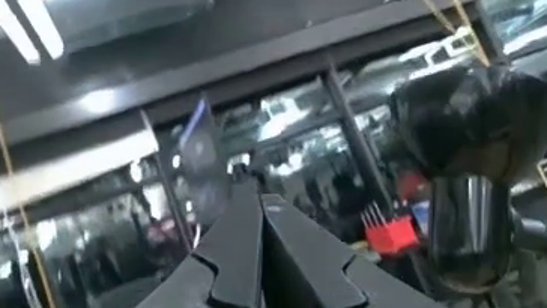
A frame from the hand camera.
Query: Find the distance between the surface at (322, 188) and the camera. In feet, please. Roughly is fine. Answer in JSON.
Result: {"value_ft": 13}
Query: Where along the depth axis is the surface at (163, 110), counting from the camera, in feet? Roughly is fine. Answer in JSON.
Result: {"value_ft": 13}
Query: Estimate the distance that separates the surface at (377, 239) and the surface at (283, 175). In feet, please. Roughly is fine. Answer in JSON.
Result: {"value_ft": 4}
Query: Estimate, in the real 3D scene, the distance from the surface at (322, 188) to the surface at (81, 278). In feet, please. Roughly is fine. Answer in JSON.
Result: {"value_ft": 7}
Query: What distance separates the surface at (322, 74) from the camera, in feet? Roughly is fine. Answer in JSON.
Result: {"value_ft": 13}
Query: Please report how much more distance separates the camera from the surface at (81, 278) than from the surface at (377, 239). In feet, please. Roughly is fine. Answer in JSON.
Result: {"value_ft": 2}
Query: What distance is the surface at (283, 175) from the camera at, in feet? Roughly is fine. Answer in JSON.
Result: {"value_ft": 13}
